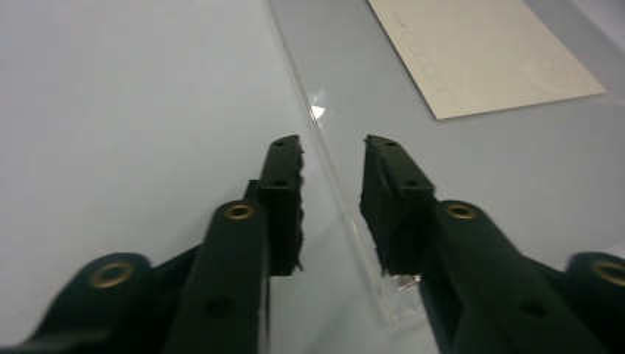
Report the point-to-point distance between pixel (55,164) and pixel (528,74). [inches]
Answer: about 10.7 inches
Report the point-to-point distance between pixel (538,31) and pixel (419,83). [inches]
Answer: about 5.1 inches
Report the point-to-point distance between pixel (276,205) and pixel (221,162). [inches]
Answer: about 2.8 inches
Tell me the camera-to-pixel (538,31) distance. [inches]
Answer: about 9.5 inches
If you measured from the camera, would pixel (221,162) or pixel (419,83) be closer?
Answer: pixel (221,162)
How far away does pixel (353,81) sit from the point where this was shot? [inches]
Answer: about 7.3 inches
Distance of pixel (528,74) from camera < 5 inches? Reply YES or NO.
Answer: NO
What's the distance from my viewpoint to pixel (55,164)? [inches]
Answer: about 5.3 inches
